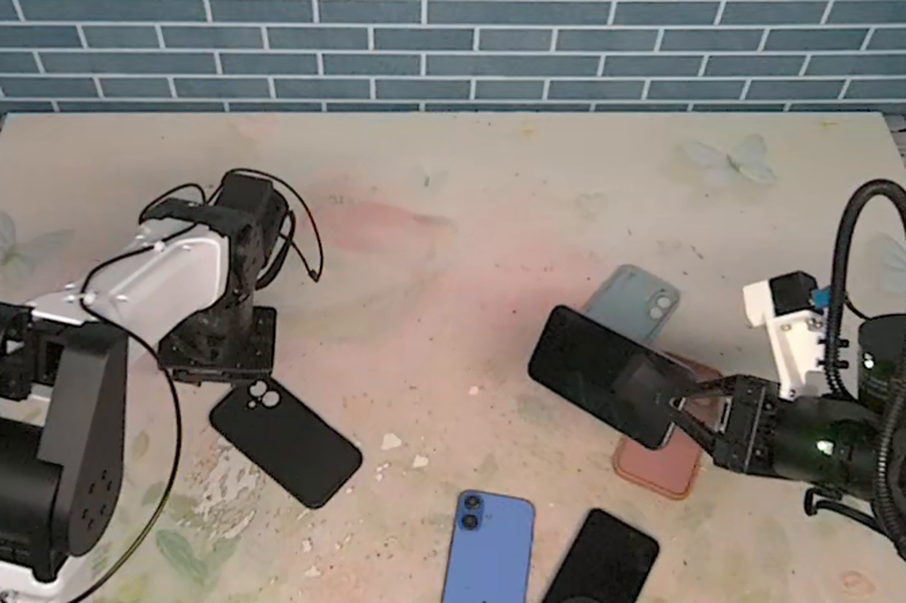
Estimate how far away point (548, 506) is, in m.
0.925
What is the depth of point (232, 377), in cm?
88.7
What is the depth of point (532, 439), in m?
0.969
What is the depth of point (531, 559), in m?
0.889
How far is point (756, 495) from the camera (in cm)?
93.6
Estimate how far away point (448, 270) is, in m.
1.100
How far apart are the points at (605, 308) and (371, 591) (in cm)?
38.8
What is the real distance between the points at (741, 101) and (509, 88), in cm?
29.7
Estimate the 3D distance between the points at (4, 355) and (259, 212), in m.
0.324
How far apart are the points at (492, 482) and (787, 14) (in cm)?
63.6
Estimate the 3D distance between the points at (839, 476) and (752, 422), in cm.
6.2
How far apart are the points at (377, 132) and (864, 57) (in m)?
0.600
